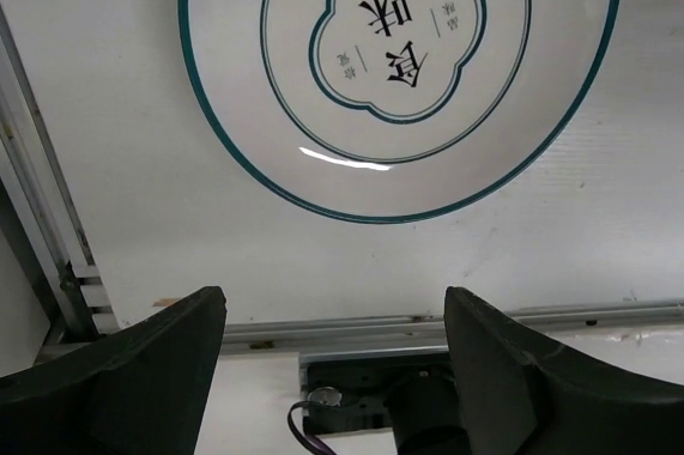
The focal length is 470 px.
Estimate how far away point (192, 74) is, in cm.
21.8
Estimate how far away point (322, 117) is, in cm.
24.7
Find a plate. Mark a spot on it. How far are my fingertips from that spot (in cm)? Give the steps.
Where the fingertips would meet: at (331, 297), depth ≈ 14.9 cm
Plate: at (382, 86), depth ≈ 24.1 cm
Forward = object depth - fingertip depth = 24.1 - 14.9 = 9.2 cm
Right of the fingertips ≈ 2.3 cm
Down from the fingertips ≈ -9.8 cm
Total distance = √(forward² + right² + down²) = √(9.2² + 2.3² + (-9.8)²) = 13.6 cm
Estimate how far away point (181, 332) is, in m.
0.114
